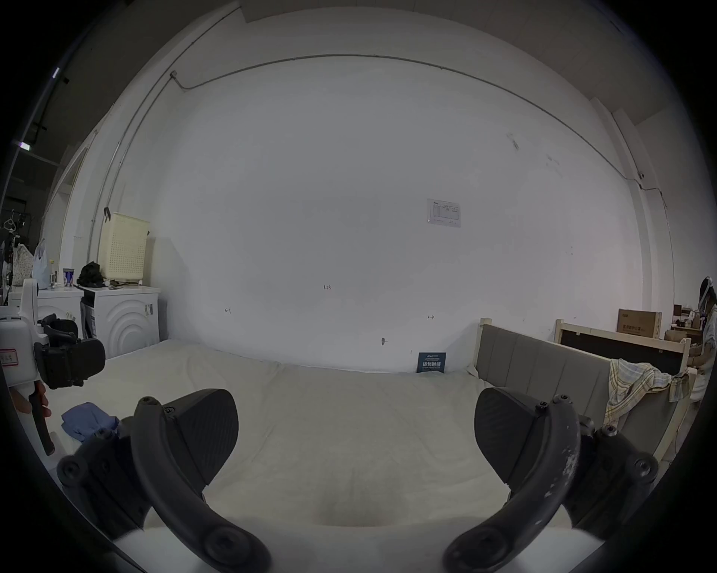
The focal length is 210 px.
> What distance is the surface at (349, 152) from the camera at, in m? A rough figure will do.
Around 1.18 meters.
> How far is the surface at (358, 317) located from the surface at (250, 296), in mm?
Around 662 millimeters.
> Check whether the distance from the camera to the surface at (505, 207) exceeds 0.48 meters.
Yes.
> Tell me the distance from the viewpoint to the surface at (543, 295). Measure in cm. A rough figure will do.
Around 119 centimeters.
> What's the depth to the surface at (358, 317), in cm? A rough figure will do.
Around 118 centimeters.
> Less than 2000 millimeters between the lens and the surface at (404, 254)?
Yes.
